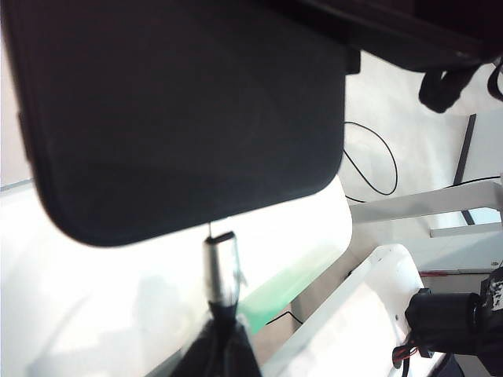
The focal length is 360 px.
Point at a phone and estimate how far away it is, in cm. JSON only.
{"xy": [181, 109], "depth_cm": 7.6}
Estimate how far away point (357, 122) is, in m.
1.829
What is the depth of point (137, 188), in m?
0.073
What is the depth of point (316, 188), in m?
0.105
